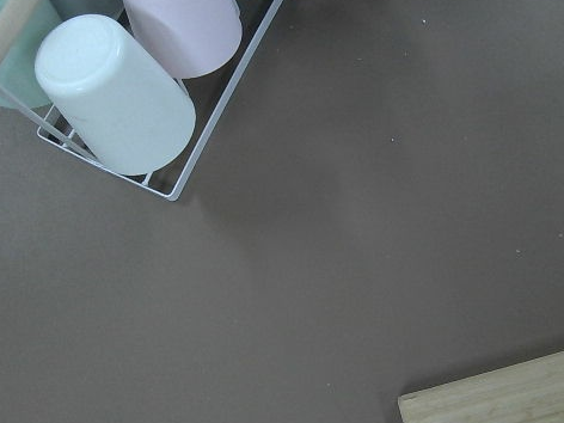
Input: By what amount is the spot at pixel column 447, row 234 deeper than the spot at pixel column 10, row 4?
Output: about 4.3 inches
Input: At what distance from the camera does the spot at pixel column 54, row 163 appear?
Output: about 19.3 inches
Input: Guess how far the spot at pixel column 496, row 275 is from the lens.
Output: about 16.7 inches
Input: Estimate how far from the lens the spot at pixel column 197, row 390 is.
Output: about 16.9 inches
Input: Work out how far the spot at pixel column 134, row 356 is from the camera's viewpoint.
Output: about 17.4 inches
